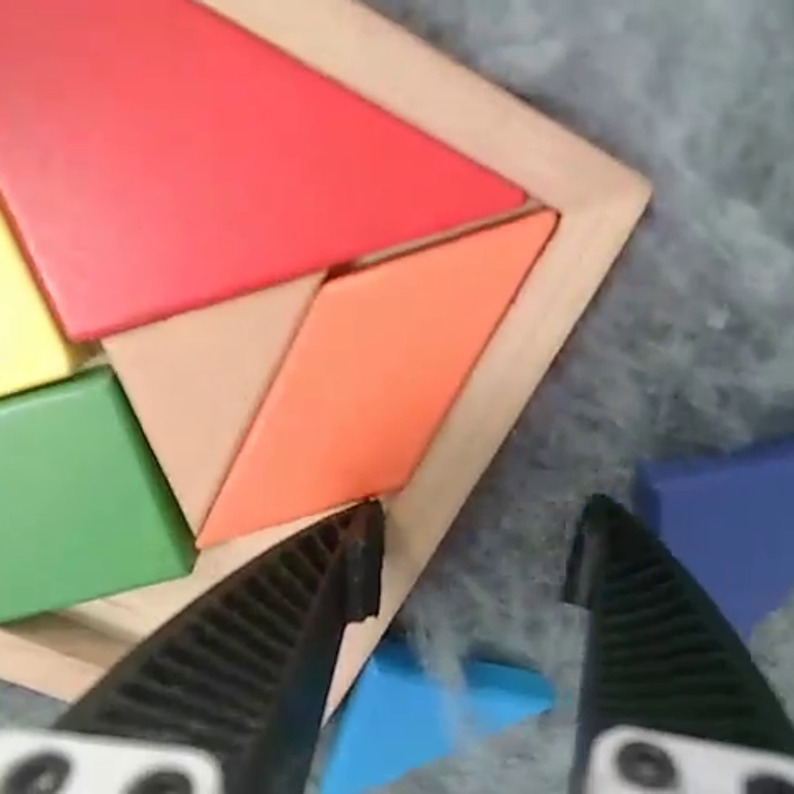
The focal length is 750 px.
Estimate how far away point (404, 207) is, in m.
0.105
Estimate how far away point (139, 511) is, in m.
0.122
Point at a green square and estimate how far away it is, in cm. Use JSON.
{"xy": [35, 488], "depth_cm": 12.0}
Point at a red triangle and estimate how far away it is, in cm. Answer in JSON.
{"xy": [192, 148], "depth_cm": 10.3}
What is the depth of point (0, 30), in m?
0.099
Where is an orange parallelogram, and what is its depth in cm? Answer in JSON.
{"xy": [389, 371], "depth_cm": 11.4}
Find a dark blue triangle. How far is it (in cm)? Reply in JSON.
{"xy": [771, 505], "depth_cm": 11.9}
